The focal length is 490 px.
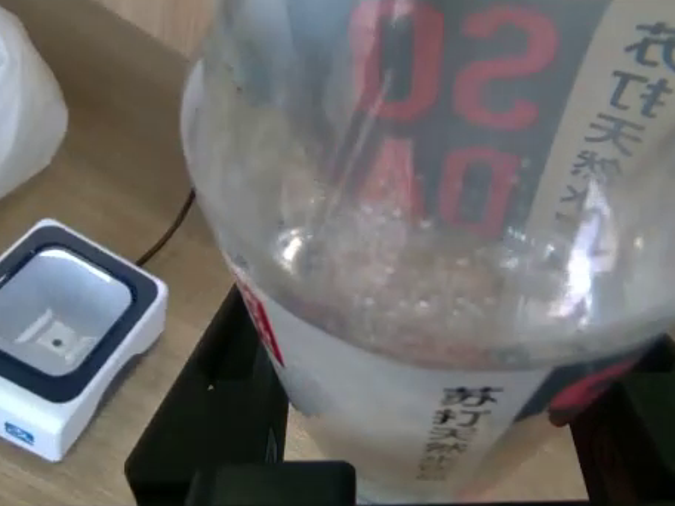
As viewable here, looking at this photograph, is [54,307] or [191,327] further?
[191,327]

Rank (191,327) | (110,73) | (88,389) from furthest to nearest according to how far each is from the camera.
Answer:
(110,73), (191,327), (88,389)

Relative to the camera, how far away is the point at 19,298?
299 millimetres

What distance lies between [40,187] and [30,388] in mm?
204

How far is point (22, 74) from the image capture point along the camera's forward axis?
347mm

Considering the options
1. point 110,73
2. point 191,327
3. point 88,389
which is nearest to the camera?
point 88,389

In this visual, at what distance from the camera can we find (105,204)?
1.411 feet

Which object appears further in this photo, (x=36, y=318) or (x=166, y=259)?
(x=166, y=259)

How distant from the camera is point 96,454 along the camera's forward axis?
322 millimetres

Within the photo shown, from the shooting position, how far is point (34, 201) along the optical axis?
0.407 m

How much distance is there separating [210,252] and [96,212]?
0.321ft

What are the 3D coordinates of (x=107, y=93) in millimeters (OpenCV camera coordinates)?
(-230, -160, 503)

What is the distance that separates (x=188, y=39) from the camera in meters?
0.548

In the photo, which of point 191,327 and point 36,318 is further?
point 191,327

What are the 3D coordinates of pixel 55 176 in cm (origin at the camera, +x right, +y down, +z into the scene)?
(-23.8, -6.5, 42.7)

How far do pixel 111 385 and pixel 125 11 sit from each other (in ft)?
1.417

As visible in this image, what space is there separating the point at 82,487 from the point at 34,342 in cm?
9.7

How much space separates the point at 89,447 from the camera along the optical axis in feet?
1.057

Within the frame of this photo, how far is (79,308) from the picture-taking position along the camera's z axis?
1.008ft

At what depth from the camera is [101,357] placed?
29.7 cm

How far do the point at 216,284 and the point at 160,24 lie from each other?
0.321 m

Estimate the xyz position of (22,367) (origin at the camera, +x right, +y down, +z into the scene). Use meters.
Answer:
(-0.174, 0.064, 0.280)

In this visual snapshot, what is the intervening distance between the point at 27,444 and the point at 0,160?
0.186 metres
